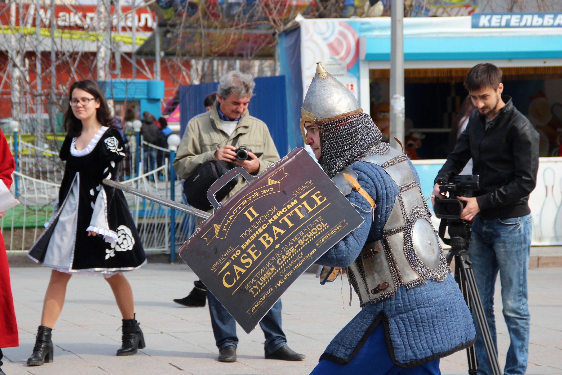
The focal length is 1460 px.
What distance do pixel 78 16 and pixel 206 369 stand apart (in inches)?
671

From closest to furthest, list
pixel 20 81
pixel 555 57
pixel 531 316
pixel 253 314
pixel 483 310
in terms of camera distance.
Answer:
pixel 253 314 → pixel 483 310 → pixel 531 316 → pixel 555 57 → pixel 20 81

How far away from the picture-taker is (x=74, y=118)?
10.4 meters

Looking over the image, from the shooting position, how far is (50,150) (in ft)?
79.1

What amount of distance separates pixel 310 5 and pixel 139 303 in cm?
1592

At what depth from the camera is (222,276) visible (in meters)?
4.87

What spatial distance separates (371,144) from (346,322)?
24.1ft

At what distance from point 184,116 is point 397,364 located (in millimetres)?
20662

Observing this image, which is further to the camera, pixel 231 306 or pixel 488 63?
pixel 488 63

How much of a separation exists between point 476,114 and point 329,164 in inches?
145

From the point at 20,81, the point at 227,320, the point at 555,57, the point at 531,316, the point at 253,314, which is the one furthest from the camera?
the point at 20,81

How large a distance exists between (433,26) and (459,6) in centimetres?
1074

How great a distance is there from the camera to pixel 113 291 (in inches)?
401

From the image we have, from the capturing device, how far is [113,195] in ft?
33.0

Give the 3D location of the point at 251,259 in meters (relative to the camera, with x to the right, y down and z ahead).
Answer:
(-0.10, 0.24, 4.81)

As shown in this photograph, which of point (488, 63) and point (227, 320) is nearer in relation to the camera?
point (488, 63)

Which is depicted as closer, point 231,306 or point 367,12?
point 231,306

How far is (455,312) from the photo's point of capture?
17.1ft

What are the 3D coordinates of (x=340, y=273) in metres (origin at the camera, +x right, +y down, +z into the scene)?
(0.23, 0.33, 5.60)

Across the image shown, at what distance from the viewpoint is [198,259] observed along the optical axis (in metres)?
4.89

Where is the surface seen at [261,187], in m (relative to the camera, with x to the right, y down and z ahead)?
(-0.07, 0.00, 4.86)

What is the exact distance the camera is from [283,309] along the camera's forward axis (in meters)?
13.8

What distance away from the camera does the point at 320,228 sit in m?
4.74
